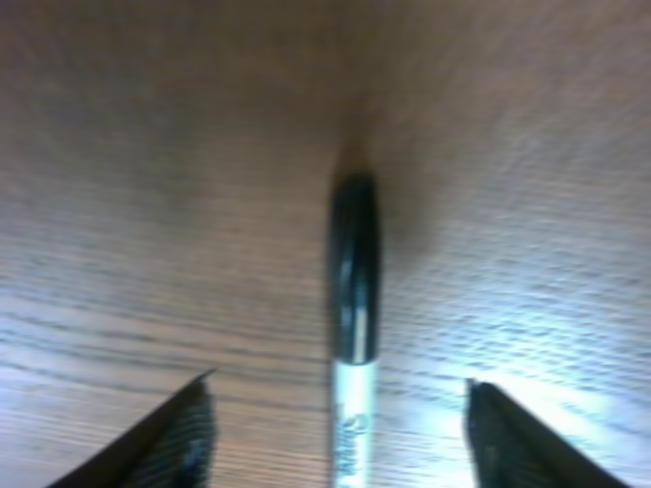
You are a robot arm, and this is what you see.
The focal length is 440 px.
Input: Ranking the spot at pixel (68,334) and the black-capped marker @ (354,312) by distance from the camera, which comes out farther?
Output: The spot at pixel (68,334), it's more distant.
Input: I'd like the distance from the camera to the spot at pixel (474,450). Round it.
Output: That's 0.09m.
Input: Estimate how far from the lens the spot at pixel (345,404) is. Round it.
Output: About 0.13m from the camera.
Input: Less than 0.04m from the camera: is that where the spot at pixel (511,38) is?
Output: Nope
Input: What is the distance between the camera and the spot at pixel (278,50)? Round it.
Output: 0.11m, roughly.
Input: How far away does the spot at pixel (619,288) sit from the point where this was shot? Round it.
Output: The depth is 0.12m.
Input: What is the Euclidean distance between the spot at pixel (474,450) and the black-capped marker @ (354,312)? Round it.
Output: Best guess: 0.04m.
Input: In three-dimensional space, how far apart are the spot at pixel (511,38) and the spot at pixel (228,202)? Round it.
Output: ~0.08m
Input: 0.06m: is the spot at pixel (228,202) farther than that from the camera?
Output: Yep
